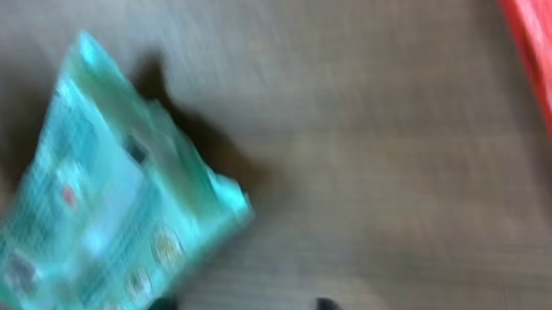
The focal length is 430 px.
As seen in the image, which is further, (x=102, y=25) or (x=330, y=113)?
(x=102, y=25)

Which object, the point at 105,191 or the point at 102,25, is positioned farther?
the point at 102,25

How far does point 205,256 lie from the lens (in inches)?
6.24

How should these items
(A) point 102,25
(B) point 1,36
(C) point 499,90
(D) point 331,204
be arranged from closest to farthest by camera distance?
(C) point 499,90, (D) point 331,204, (A) point 102,25, (B) point 1,36

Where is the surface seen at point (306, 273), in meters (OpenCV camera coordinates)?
(0.010, 0.040, 0.144)

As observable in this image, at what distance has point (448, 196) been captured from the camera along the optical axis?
0.125 m

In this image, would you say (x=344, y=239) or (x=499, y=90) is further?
(x=344, y=239)

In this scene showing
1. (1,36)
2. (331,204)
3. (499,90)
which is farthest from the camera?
(1,36)

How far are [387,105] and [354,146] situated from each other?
0.015m

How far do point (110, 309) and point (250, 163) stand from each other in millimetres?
71

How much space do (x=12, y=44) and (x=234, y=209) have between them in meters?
0.132

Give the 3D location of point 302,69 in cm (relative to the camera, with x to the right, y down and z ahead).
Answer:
(0.8, -2.6, 13.5)

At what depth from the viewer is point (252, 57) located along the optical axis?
0.461ft

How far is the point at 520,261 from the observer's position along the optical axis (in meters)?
0.120

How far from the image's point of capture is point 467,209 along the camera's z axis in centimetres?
12.3

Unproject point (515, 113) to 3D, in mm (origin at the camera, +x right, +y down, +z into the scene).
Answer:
(62, -11, 116)

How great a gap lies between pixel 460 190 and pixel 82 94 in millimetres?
121

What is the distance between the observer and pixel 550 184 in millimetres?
115

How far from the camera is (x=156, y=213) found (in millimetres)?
131

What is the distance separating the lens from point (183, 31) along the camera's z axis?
0.148 meters

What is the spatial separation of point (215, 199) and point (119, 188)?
1.28 inches

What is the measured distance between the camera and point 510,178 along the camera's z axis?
0.388 feet
